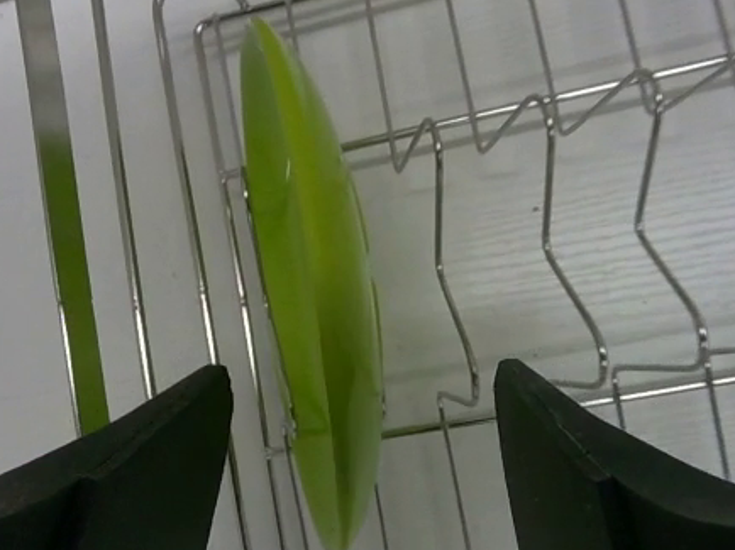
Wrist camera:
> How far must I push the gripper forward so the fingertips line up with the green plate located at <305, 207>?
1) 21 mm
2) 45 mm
1
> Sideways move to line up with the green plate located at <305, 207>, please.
11 mm to the left
